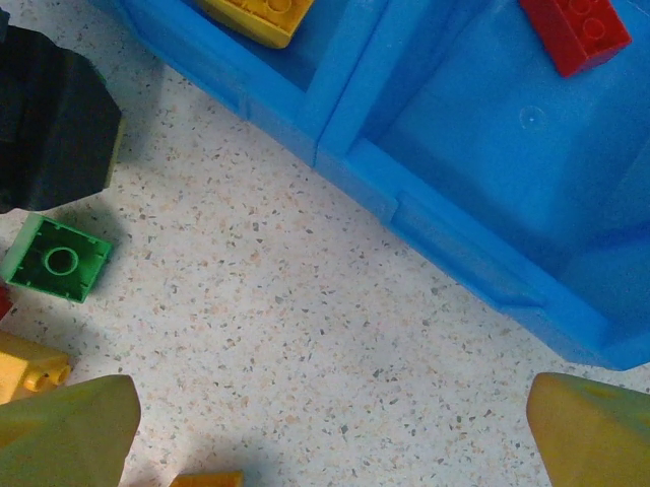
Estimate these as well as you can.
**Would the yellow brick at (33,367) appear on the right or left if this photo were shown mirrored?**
right

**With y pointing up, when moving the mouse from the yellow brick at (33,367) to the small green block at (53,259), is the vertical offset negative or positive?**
positive

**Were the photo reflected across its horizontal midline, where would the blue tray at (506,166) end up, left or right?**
right

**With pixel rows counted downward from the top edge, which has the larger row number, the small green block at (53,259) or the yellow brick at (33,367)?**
the yellow brick

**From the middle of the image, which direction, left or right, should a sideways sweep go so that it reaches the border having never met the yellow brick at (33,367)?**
right

